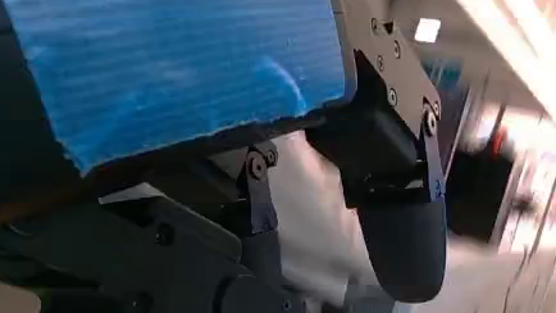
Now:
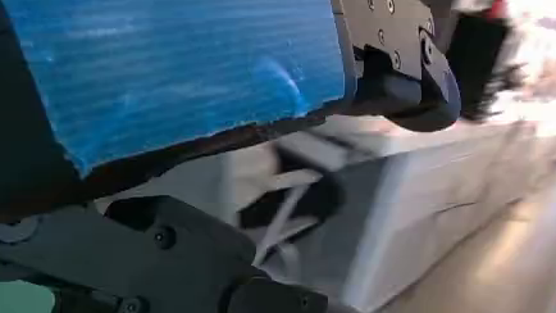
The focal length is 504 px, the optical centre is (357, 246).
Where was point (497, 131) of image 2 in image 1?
[512, 257]
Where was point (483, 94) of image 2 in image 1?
[492, 222]
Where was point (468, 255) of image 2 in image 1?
out of view
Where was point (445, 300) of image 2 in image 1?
out of view
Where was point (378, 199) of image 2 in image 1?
out of view
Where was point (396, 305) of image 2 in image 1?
out of view
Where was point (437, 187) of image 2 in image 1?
out of view
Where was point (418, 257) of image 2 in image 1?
out of view
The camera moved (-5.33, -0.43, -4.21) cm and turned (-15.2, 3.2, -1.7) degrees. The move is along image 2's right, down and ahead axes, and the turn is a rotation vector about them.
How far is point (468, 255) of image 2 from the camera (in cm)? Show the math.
In image 1: out of view, so can't triangulate
Depth ≈ 226.6 cm
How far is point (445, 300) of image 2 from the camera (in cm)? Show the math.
In image 1: out of view, so can't triangulate
Depth ≈ 188.3 cm
